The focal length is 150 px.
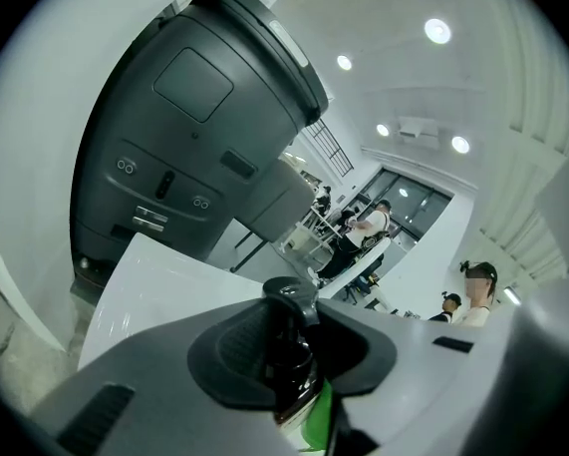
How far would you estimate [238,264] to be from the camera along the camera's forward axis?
1.076 meters

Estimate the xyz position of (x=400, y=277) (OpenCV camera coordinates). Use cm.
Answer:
(312.3, 136.3, 333.2)

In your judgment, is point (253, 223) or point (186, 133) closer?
point (186, 133)

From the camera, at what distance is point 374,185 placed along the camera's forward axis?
207.26 inches

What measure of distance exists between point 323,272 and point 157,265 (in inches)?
87.69

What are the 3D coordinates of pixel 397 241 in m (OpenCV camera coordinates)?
(3.501, 0.441, 3.981)

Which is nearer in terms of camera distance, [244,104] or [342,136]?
[244,104]

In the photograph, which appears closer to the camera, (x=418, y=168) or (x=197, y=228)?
(x=197, y=228)

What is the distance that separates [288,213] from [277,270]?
3.446 feet

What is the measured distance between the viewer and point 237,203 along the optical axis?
511 millimetres

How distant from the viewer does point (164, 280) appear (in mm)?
229

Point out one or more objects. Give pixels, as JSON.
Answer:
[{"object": "dispenser", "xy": [289, 361]}]

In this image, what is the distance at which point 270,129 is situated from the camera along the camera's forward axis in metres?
0.381

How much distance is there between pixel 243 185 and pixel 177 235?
0.285m

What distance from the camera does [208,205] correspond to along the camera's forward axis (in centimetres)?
44.3

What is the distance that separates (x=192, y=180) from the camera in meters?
0.367

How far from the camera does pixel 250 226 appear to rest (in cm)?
85.0

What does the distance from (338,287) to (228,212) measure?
436 mm
